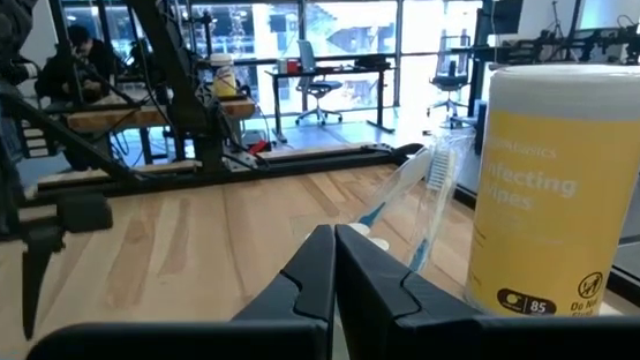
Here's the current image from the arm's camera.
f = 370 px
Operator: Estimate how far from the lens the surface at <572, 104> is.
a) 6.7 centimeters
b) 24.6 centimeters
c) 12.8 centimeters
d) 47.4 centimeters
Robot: b) 24.6 centimeters
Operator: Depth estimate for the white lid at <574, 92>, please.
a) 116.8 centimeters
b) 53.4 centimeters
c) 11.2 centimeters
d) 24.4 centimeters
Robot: d) 24.4 centimeters
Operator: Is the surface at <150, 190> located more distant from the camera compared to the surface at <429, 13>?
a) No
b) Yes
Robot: a) No
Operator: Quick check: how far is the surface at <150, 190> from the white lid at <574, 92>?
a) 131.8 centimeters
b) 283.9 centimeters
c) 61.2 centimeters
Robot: c) 61.2 centimeters
